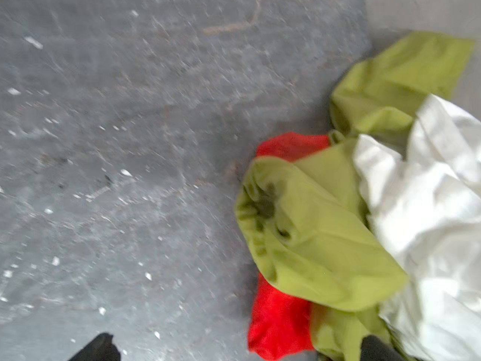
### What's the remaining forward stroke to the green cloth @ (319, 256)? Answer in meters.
0.078

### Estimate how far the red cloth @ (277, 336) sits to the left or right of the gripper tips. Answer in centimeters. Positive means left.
-3.9

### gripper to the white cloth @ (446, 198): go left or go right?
right

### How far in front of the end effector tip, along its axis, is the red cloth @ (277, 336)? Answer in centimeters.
9.4

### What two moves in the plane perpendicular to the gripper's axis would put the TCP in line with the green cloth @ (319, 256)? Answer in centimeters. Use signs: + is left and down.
(-5.9, 2.3)

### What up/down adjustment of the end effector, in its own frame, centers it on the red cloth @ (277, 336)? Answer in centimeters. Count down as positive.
12.2

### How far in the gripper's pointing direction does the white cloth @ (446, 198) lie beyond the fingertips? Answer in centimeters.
14.1

